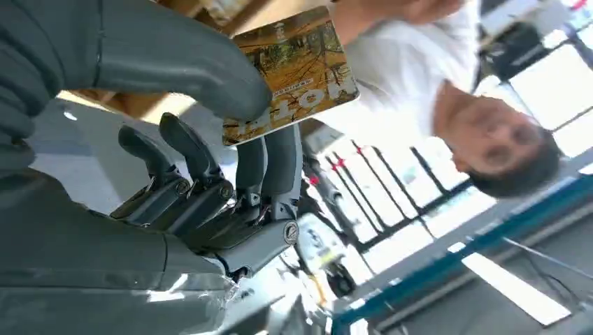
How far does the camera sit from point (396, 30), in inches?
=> Close to 27.6 in.
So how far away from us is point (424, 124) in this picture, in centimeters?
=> I'd say 72.1 cm.
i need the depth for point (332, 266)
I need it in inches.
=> 74.0 in.
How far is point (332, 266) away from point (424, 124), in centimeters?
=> About 136.3 cm.
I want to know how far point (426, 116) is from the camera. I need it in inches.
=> About 28.1 in.
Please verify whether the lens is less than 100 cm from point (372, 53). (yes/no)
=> Yes.
